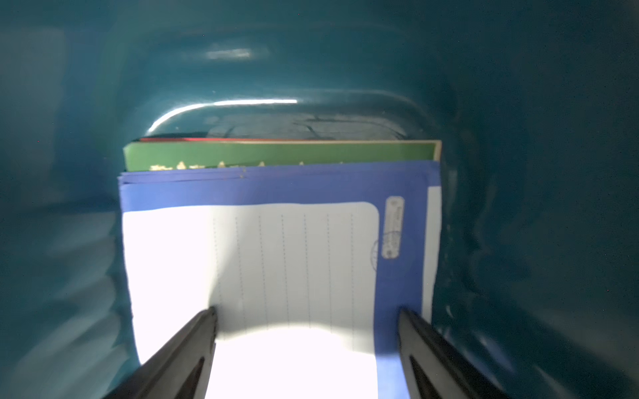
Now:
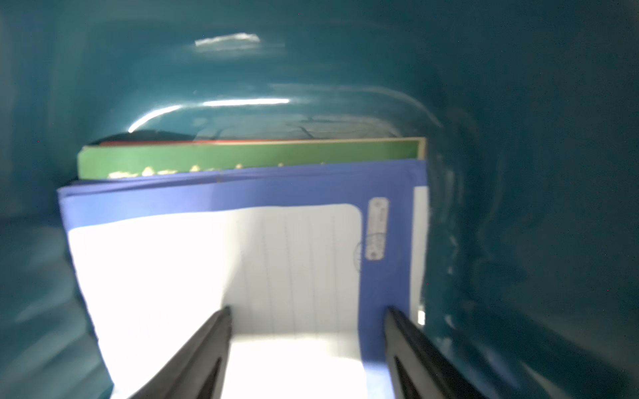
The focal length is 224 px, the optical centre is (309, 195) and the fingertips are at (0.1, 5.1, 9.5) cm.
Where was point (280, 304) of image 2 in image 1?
[296, 297]
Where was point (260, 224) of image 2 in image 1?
[281, 219]
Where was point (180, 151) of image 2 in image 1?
[209, 148]
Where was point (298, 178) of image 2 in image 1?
[319, 176]
